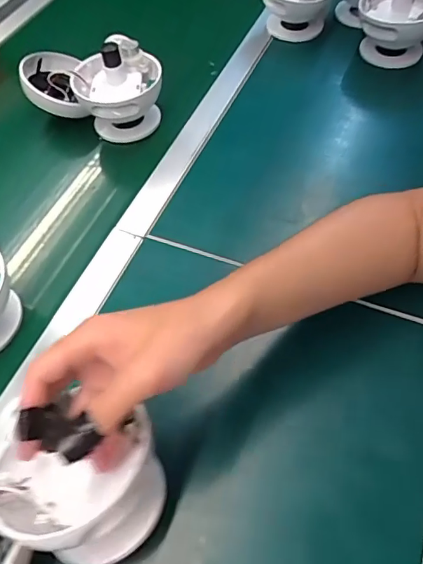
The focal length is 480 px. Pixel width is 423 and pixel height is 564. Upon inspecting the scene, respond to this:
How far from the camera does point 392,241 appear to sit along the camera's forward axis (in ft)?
1.38

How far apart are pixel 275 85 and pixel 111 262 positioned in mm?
363

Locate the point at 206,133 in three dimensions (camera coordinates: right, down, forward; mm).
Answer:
(-7, -207, 662)

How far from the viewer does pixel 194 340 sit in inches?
12.07

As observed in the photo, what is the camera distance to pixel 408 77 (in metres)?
0.71

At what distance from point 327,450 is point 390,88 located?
0.54 metres

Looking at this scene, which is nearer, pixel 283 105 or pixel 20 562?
pixel 20 562

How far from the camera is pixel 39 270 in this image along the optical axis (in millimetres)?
581

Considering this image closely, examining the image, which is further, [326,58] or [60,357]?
[326,58]

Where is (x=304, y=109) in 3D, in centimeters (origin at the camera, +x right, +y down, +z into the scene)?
(13.1, -24.4, 67.1)

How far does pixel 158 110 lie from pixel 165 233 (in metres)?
0.22

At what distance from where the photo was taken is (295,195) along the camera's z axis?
595 mm

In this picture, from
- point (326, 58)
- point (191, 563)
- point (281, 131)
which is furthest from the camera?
point (326, 58)

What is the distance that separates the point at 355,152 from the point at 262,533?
0.47 metres

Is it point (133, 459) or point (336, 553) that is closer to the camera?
point (133, 459)

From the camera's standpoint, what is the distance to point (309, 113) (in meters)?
0.67

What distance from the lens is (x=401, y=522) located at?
39.2cm

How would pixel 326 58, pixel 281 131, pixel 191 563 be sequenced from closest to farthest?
pixel 191 563
pixel 281 131
pixel 326 58

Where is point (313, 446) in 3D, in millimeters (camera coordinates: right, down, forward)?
(90, 145, 431)

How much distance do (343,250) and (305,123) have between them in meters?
0.33

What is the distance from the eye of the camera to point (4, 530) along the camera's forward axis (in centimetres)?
31.3

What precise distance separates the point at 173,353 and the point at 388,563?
251mm

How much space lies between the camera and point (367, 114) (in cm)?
66.8
